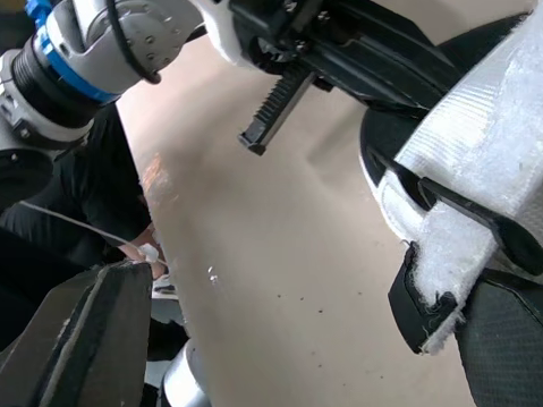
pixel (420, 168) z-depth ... 115 millimeters
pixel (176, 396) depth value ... 354 millimeters
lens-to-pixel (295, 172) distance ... 212 millimeters
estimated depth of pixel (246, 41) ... 186 millimeters
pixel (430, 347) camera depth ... 86 millimeters
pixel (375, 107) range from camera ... 164 millimeters
